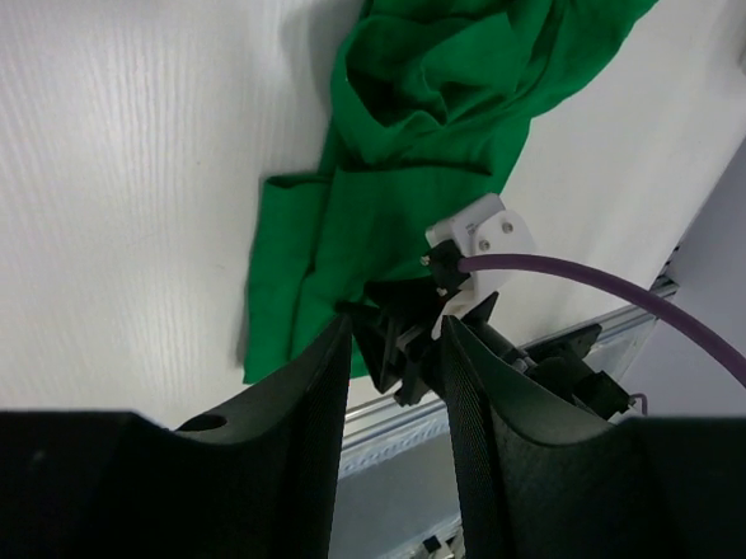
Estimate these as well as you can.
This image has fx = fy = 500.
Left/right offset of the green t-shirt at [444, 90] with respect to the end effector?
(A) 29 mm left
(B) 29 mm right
(B) 29 mm right

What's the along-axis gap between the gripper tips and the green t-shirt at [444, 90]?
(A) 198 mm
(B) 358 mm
(A) 198 mm

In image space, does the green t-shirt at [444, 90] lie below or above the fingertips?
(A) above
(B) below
(A) above

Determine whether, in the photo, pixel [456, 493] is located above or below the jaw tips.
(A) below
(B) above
(A) below

